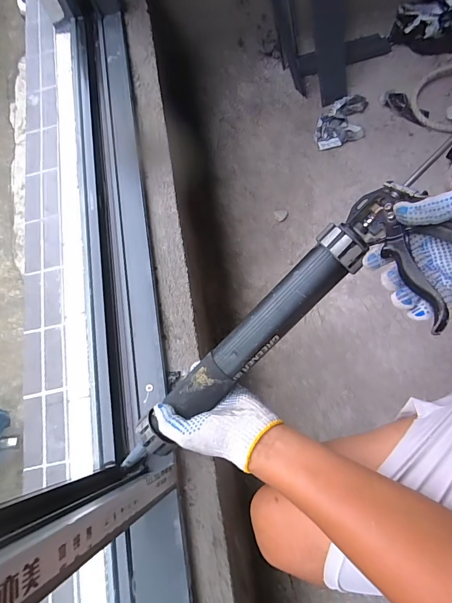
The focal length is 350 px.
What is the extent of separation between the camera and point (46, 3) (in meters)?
0.831

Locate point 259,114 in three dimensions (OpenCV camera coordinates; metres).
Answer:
(0.098, -0.541, 0.994)

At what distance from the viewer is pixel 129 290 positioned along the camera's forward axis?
624mm

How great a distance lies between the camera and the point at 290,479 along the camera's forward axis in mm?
373

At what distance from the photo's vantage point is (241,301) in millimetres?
848

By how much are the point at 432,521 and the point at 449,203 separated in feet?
1.004

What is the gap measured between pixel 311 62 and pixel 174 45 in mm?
404

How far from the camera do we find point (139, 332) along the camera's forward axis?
607 mm

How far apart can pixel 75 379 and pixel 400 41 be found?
3.959 feet

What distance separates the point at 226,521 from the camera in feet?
2.023

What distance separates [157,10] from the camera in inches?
37.24

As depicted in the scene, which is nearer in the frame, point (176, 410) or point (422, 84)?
point (176, 410)

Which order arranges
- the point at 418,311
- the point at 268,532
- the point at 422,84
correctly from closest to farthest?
the point at 418,311
the point at 268,532
the point at 422,84

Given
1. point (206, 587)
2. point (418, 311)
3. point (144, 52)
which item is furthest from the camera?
point (144, 52)

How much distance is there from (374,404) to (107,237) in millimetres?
648

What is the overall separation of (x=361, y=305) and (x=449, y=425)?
42.7 centimetres

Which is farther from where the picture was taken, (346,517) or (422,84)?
(422,84)

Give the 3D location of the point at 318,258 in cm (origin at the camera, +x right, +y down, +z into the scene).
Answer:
(11.0, -5.2, 40.5)

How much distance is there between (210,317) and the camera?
805 mm

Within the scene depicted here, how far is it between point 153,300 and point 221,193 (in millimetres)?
434

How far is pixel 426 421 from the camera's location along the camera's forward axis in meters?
0.434

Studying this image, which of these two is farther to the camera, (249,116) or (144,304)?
(249,116)

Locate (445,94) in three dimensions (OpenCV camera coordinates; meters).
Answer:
(0.608, -0.574, 0.912)
